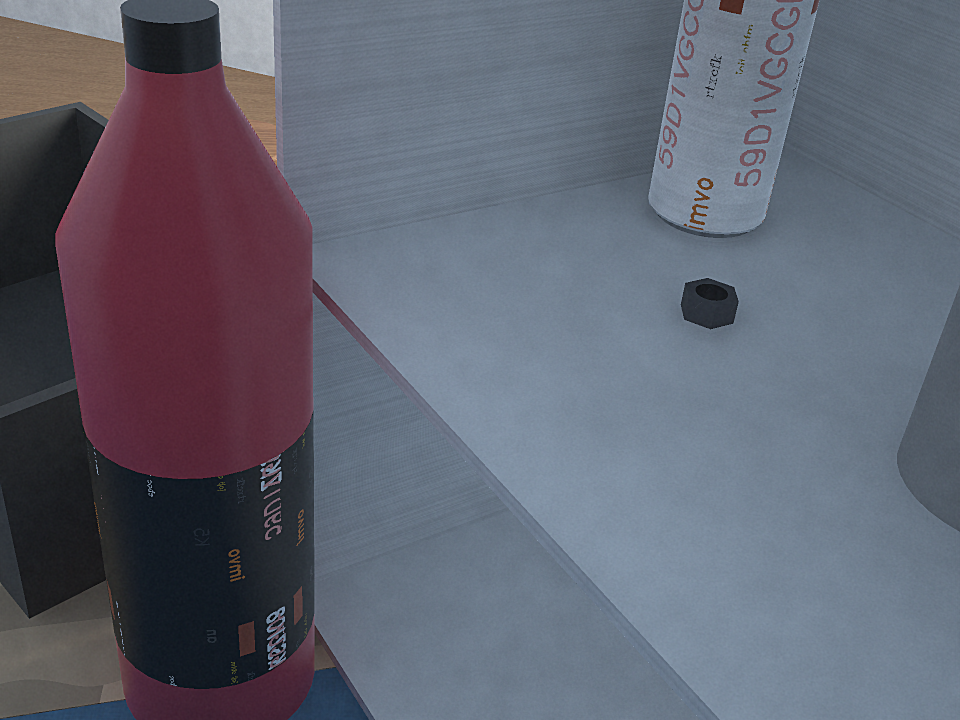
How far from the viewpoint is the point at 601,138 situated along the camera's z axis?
51.2 cm

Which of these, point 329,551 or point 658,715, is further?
point 329,551

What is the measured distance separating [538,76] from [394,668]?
0.279 meters

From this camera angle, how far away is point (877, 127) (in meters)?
0.530

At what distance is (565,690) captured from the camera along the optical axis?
0.522m

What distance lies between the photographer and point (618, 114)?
510 mm

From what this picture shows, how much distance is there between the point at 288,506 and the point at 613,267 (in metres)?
0.163

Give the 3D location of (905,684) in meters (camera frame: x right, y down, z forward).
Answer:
(0.110, 0.084, 0.288)

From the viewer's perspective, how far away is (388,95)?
438mm

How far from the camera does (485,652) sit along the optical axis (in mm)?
537

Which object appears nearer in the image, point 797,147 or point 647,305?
point 647,305

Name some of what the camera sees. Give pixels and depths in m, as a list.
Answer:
- bottle [195, 383]: 0.378 m

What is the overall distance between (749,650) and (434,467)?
292 millimetres

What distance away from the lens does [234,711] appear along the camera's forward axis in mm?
477

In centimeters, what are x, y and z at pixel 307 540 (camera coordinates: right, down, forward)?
(-7.2, 7.5, 46.4)

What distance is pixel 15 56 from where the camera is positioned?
136.53 inches

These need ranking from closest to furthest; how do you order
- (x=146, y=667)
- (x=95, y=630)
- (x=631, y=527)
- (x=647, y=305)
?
(x=631, y=527) → (x=647, y=305) → (x=146, y=667) → (x=95, y=630)

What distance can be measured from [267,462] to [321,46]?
155 millimetres
